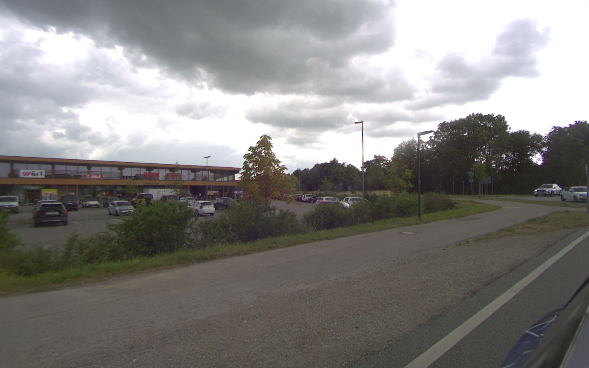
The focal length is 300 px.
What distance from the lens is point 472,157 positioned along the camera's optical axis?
67.5 metres

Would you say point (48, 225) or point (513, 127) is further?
point (513, 127)

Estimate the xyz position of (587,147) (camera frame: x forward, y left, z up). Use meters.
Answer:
(54.45, -53.15, 5.78)

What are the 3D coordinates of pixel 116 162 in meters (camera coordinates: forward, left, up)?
(62.91, 35.89, 3.64)

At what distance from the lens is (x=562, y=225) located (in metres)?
11.3

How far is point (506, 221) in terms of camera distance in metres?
12.7

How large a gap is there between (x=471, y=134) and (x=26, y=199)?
268 ft

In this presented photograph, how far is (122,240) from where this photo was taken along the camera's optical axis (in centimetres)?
953

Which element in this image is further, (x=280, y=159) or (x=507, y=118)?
(x=507, y=118)

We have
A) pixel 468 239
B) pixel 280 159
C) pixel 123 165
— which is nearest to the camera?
pixel 468 239

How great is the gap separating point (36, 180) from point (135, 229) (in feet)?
179

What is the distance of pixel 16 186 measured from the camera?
179 feet

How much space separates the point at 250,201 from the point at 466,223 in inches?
361

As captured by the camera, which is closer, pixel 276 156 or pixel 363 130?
pixel 276 156

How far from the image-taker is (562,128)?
59.1m

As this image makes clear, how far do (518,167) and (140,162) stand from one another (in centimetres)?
8226

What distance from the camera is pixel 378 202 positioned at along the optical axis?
1826cm

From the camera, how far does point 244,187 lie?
52.2 ft

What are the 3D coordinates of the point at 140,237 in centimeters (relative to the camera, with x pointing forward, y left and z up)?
(1061, 523, -192)

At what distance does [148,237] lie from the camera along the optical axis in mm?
10528

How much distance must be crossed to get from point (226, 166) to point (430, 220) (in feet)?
229

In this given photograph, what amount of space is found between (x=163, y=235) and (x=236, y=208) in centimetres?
285

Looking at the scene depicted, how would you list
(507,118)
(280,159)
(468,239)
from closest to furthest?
1. (468,239)
2. (280,159)
3. (507,118)
